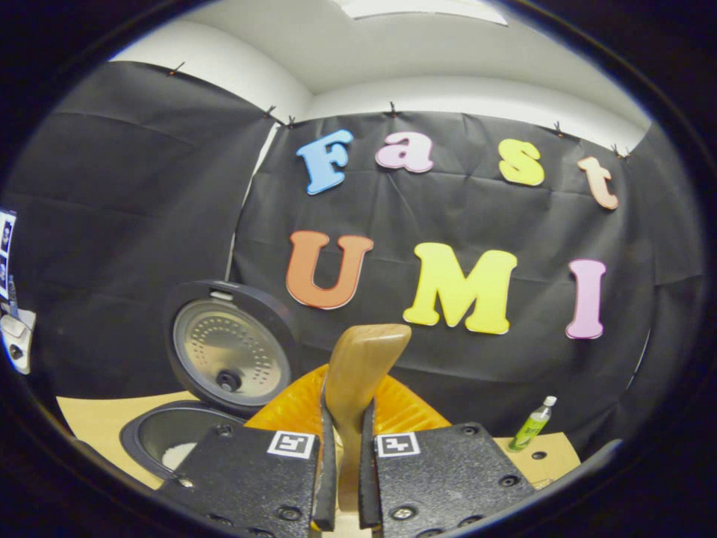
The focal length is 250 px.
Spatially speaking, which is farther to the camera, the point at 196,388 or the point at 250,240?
the point at 250,240

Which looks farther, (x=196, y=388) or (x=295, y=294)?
(x=295, y=294)

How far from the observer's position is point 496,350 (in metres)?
0.641

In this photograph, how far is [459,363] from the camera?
0.669m

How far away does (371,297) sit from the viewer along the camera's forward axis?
79.4 cm

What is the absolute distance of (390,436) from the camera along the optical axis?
0.066 metres

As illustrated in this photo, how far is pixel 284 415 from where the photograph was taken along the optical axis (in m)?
0.081

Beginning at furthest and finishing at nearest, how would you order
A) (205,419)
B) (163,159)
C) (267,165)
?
(267,165), (163,159), (205,419)

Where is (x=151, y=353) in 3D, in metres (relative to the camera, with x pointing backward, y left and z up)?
(-0.635, 0.823, -0.383)

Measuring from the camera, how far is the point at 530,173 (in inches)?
28.03

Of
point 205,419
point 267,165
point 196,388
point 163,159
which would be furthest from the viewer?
point 267,165

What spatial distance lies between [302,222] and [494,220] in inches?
28.25

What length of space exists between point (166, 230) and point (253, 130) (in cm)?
77.8

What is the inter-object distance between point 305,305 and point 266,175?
719 mm

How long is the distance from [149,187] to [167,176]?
101 mm

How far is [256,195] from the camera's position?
989 mm

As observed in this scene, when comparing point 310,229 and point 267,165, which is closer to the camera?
point 310,229

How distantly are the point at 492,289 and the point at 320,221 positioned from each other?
677 millimetres

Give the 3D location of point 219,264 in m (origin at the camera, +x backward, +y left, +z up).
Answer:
(-0.937, 0.610, 0.027)

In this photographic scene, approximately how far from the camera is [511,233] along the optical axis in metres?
0.713

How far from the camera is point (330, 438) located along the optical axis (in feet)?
0.229

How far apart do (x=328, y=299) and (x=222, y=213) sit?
2.161ft

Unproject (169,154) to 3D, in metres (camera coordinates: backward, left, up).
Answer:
(-0.652, 0.772, 0.558)
